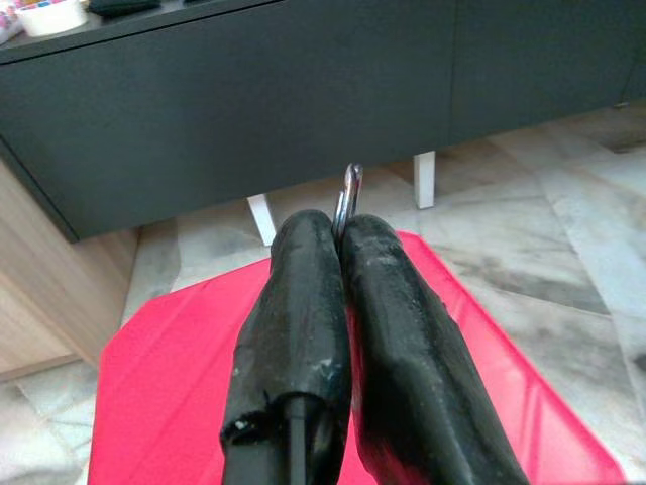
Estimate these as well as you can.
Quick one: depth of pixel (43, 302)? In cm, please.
69.4 centimeters.
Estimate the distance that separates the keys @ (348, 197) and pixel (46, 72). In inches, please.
The distance is about 27.6 inches.
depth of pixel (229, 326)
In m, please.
I'd estimate 0.324 meters.
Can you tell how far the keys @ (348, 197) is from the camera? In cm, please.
The keys @ (348, 197) sits about 9.6 centimeters away.
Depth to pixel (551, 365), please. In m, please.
The camera is 0.682 meters from pixel (551, 365).
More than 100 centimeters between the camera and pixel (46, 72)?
no
